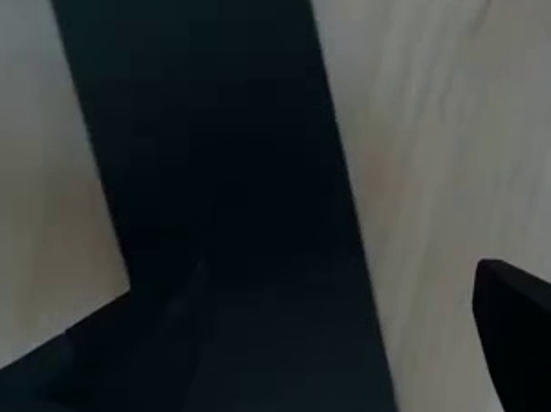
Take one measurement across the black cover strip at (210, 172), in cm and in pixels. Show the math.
Actual size ≈ 5.3 cm
Edge pixels: (107, 195), (340, 145)
Apparent size = √((340 − 107)² + (195 − 145)²) = 238 px
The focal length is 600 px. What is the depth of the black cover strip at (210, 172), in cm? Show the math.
Depth = focal length × actual size / apparent size = 600 × 5.3 / 238 = 13.4 cm
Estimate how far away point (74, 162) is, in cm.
12.9
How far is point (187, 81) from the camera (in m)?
0.128
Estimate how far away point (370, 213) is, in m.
0.143
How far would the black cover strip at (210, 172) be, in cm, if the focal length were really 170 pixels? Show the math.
Depth = focal length × actual size / apparent size = 170 × 5.3 / 238 = 3.8 cm
